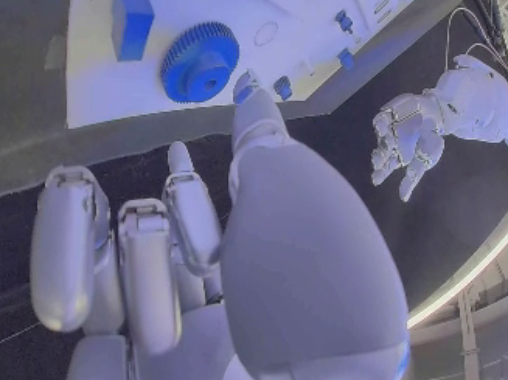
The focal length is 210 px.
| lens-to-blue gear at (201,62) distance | 12.7 centimetres. |
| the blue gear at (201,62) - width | 4.5 centimetres. |
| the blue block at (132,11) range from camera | 6.6 centimetres. |
